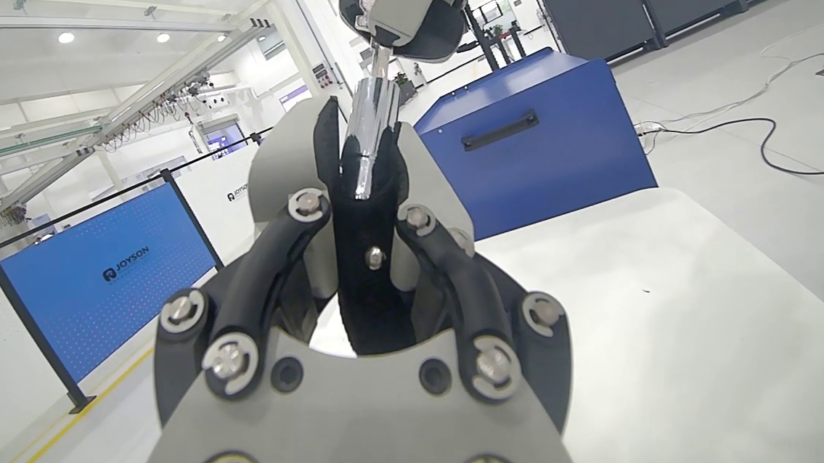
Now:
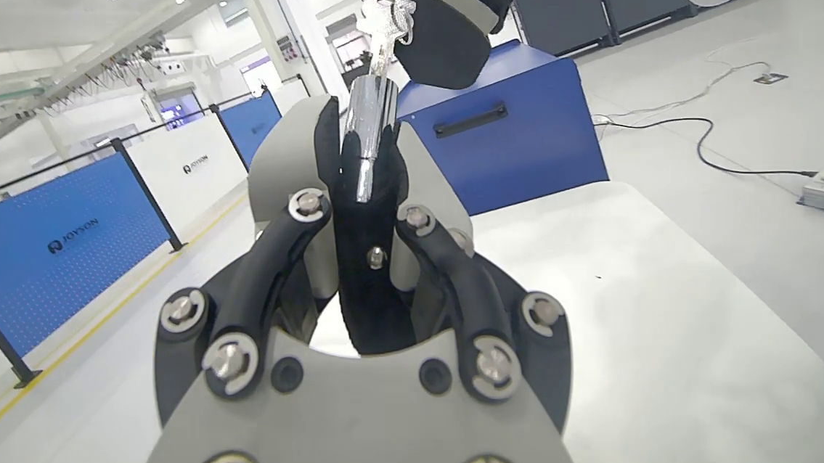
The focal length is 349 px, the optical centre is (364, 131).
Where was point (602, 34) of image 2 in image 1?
[646, 38]
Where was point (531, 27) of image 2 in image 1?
[567, 35]
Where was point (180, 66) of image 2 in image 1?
[224, 99]
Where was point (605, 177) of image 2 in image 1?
[653, 184]
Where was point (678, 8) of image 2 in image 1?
[726, 4]
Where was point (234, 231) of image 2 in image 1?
hidden
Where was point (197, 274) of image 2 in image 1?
hidden
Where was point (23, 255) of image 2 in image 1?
[80, 282]
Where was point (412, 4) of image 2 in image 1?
moved
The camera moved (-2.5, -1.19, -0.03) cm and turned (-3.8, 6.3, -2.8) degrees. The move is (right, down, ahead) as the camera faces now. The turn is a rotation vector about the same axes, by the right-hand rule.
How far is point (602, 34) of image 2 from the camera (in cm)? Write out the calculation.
Match in image 1: (646, 38)
Lens distortion: too large to triangulate
Depth ~ 366.0 cm
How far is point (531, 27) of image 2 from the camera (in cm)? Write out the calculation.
Match in image 1: (567, 35)
Lens distortion: small
Without the rotation = (567, 35) rotated by (3.8, -6.3, 2.8) degrees = (527, 25)
Shift in x = 527 - 531 = -4 px, too small to triangulate
Depth ~ 385.7 cm
